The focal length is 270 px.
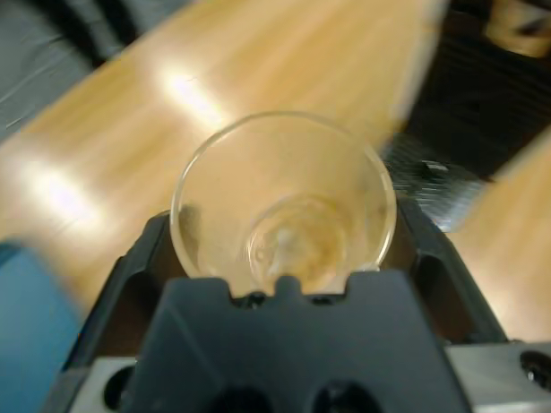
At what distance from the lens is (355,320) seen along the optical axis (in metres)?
0.05

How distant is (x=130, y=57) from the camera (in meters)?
0.34

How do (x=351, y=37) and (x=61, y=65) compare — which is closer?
(x=351, y=37)

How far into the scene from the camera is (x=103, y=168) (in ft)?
0.90

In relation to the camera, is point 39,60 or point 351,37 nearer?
point 351,37

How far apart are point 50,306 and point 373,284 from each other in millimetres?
277

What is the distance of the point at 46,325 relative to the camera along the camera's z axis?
21.6 cm

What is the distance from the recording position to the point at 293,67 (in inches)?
12.12

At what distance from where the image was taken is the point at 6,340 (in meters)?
0.21

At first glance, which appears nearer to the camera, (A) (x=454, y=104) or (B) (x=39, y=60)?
(A) (x=454, y=104)

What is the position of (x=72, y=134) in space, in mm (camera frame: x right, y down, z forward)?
(-219, -77, 296)

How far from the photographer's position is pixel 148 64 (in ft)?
1.08

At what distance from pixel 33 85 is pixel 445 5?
6.666ft

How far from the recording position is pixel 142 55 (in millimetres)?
335

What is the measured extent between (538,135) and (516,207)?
92 millimetres

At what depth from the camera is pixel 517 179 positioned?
231mm

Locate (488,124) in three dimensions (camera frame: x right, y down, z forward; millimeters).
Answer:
(142, -54, 174)

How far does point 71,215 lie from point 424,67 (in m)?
0.32

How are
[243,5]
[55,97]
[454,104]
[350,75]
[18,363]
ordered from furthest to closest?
1. [55,97]
2. [243,5]
3. [350,75]
4. [18,363]
5. [454,104]

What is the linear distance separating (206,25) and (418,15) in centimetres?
26.1

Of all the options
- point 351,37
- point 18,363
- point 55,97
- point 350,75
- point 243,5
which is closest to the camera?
point 18,363

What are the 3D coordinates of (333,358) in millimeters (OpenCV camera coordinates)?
(10, 25, 42)

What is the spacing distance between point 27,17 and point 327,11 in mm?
2438
